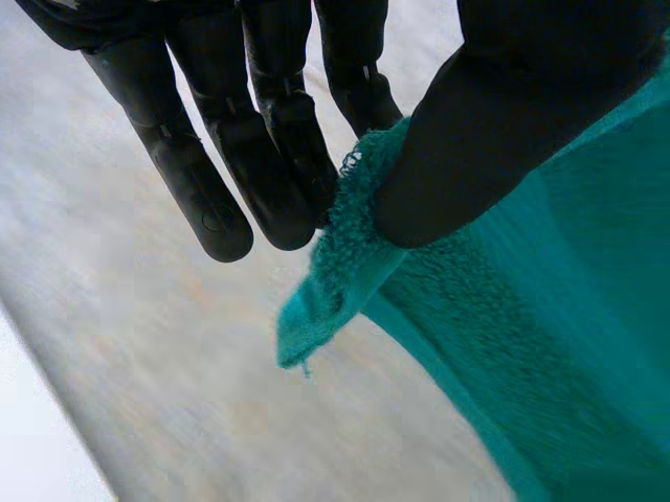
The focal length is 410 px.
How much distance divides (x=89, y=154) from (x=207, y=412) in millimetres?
452

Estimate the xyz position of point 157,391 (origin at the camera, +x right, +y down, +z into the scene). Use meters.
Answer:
(-0.227, 0.175, 0.520)

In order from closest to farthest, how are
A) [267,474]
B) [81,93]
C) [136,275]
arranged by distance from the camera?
[267,474] → [136,275] → [81,93]

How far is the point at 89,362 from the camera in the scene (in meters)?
0.54

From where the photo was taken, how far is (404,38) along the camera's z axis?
641 mm

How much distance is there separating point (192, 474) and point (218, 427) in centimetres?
6.0

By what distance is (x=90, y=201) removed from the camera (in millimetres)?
624

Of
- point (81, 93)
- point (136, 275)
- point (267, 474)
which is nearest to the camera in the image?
point (267, 474)

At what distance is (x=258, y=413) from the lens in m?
0.49

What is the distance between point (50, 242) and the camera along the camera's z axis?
611 mm

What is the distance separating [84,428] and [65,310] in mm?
165

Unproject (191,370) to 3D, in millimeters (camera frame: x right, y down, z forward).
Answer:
(-185, 149, 523)

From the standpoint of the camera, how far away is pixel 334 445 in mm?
472

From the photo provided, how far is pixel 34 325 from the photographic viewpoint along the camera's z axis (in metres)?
0.57

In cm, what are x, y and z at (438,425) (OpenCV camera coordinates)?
(11.5, 19.4, 46.3)

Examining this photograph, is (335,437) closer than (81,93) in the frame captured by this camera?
Yes

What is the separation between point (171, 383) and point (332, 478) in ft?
0.76

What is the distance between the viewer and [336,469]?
46.4 centimetres

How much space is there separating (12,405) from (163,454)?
0.23 m

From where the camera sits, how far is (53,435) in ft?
1.70

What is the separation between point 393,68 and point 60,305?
0.60 meters

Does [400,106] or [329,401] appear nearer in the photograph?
[329,401]
